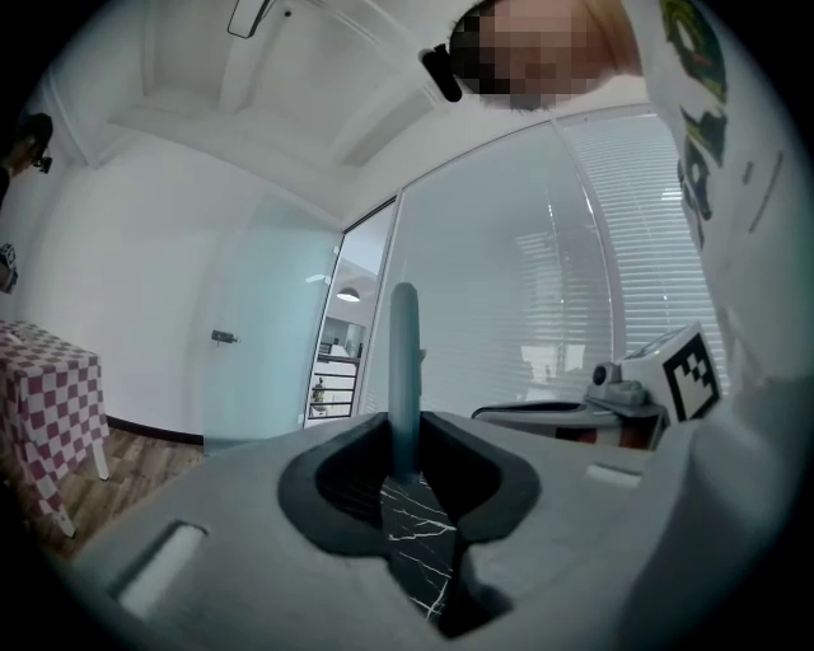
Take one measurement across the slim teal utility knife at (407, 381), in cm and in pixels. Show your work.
Real size ≈ 1.7 cm
Opposite edges: (389, 381), (420, 382)
Apparent size = sqrt((420 - 389)^2 + (382 - 381)^2) = 31 px
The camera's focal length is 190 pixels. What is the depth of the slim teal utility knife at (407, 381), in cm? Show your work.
Distance = focal length * real size / apparent size = 190 * 1.7 / 31 = 10.4 cm
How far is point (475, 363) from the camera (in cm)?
67.0
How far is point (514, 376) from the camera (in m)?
0.566
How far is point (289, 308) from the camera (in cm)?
155.3
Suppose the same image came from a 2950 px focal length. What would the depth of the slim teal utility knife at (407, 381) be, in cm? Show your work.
Distance = focal length * real size / apparent size = 2950 * 1.7 / 31 = 161.8 cm
